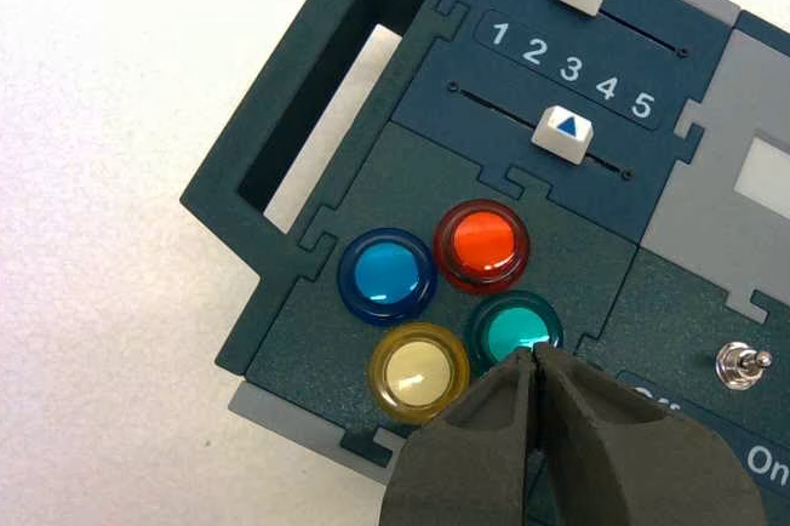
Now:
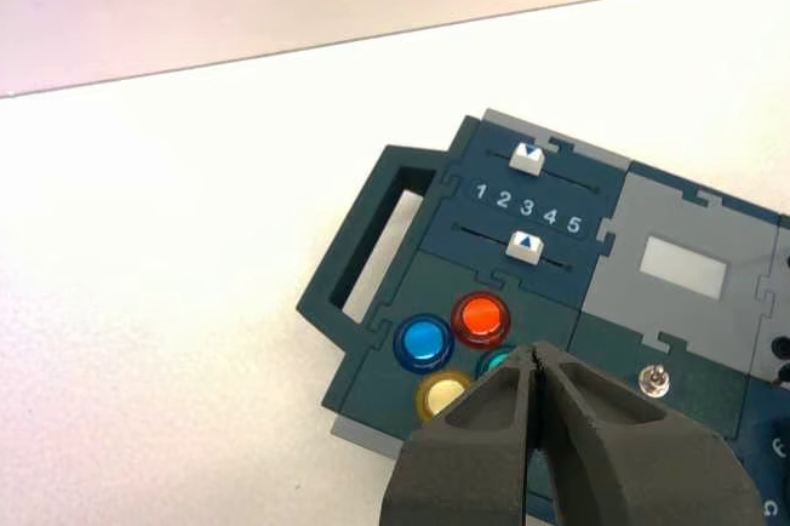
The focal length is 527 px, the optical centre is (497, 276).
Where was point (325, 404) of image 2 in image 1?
[221, 362]
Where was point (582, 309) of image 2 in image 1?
[641, 244]
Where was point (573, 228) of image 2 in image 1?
[641, 111]
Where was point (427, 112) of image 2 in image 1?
out of view
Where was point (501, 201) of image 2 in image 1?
[530, 54]
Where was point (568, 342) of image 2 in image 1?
[616, 294]
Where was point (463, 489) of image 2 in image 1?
on the gripper
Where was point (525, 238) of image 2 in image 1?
[567, 118]
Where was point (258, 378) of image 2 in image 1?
[156, 289]
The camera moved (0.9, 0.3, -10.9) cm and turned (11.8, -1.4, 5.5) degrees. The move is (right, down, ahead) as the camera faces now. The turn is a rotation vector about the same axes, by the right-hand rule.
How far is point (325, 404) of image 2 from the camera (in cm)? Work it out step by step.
Same point in image 1: (221, 362)
Lens distortion: small
Without the rotation = (221, 362) rotated by (-11.8, 1.4, -5.5) degrees = (236, 505)
Shift in y = 505 - 404 = 101 px
Pixels from centre = 505 - 276 = 229 px
Depth = (focal length * move down - pixels from centre * move ahead) / shift = (527 * 0.3 - 229 * (-10.9)) / 101 = (158.1 - (-2496.1)) / 101 = 2654.2 / 101 = 26.3 cm
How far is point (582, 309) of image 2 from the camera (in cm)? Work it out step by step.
Same point in image 1: (641, 244)
Lens distortion: small
Without the rotation = (641, 244) rotated by (-11.8, 1.4, -5.5) degrees = (657, 339)
Shift in x = 657 - 582 = 75 px
Pixels from centre = 657 - 497 = 160 px
Depth = (focal length * move right - pixels from centre * move ahead) / shift = (527 * 0.9 - 160 * (-10.9)) / 75 = (474.3 - (-1744)) / 75 = 2218.3 / 75 = 29.6 cm
